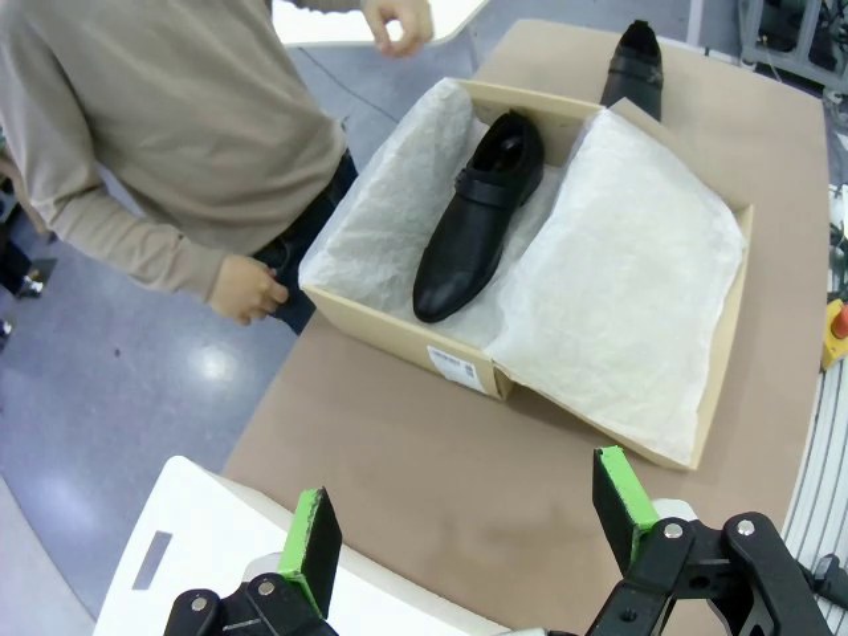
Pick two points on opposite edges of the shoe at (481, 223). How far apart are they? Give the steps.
Physical span ≈ 7.3 cm
Edges: (447, 206), (505, 235)
Span in pixels = √((505 - 447)² + (235 - 206)²) = 65 px
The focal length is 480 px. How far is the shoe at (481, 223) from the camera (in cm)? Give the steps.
Depth = focal length × physical span / span in pixels = 480 × 7.3 / 65 = 53.9 cm
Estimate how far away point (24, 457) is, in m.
1.863
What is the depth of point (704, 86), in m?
0.625
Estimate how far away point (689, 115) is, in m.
0.606
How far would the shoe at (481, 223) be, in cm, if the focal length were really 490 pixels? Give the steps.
Depth = focal length × physical span / span in pixels = 490 × 7.3 / 65 = 55.0 cm
